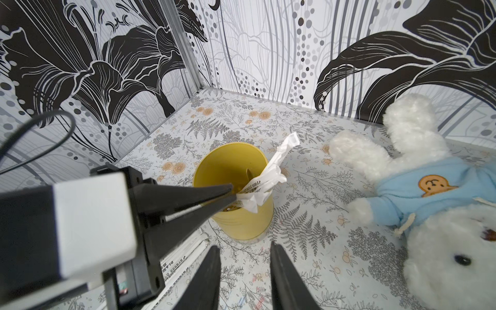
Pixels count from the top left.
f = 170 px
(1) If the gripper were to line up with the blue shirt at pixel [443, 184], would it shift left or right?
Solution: right
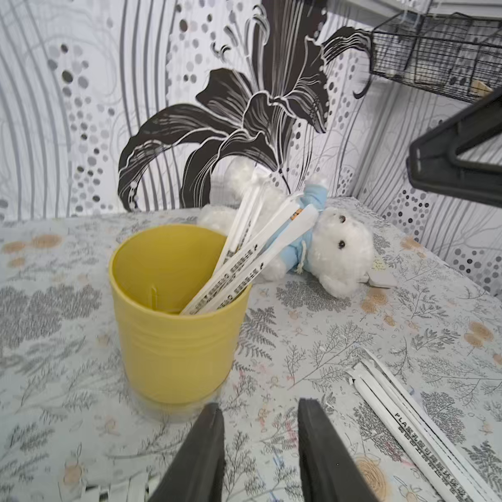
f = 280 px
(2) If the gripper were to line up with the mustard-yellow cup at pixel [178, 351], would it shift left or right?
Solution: left
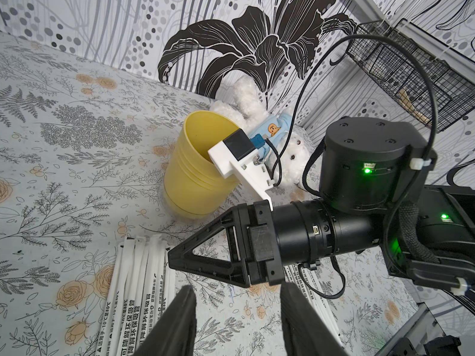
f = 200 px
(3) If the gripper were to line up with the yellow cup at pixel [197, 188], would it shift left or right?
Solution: left
